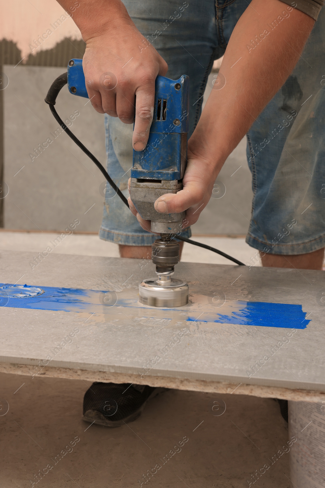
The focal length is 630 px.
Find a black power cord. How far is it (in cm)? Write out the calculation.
Location: (51, 104)
Endpoints: (47, 95), (239, 265)
Apparent span = √((239 − 47)² + (265 − 95)²) = 256 px
Actual span ≈ 40.9 cm
Depth = focal length × actual span ÷ apparent span = 630 × 40.9 ÷ 256 = 100.7 cm
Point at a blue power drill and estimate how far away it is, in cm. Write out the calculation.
Location: (152, 176)
Endpoints: (78, 59), (178, 305)
Apparent span = √((178 − 78)² + (305 − 59)²) = 266 px
Actual span ≈ 36.6 cm
Depth = focal length × actual span ÷ apparent span = 630 × 36.6 ÷ 266 = 86.7 cm
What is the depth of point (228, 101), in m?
0.911
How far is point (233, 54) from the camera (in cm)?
92.2
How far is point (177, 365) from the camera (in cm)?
73.5
